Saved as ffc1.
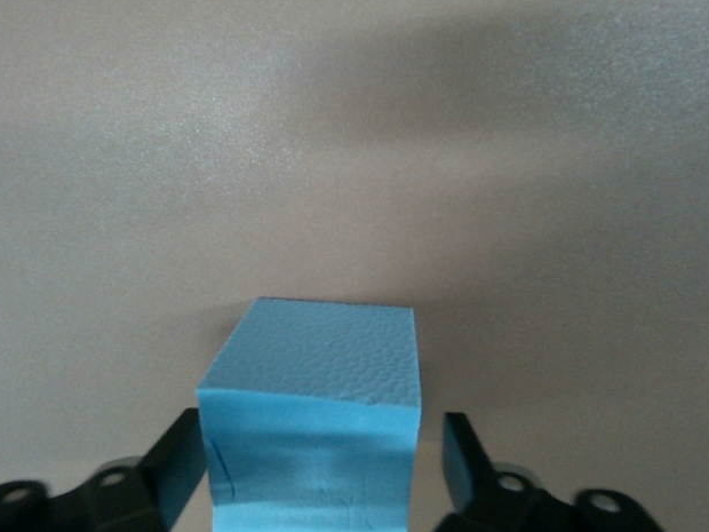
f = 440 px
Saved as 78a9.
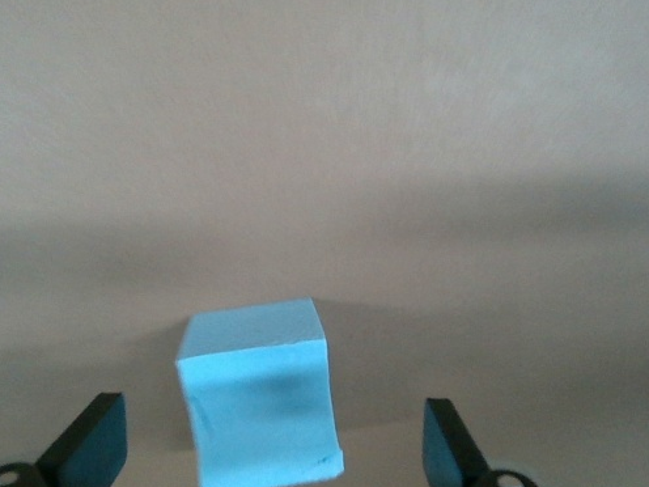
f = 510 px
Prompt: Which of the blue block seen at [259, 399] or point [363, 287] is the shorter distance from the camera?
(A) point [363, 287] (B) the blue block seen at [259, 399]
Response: B

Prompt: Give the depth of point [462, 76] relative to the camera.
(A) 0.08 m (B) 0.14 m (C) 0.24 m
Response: C

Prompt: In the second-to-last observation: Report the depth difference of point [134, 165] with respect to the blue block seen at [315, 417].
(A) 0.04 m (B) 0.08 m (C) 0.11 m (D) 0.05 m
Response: A

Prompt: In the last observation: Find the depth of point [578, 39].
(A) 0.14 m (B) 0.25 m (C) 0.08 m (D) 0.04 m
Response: B

